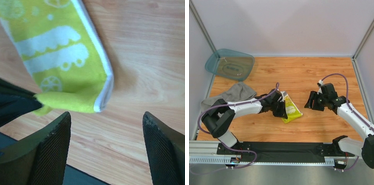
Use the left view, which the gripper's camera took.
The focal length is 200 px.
To grasp the cloth seen at 85,98, the jaws have to slide left.
Projected onto the approach axis, the distance from the fingertips to the cloth seen at 85,98 comes to 5.7cm.
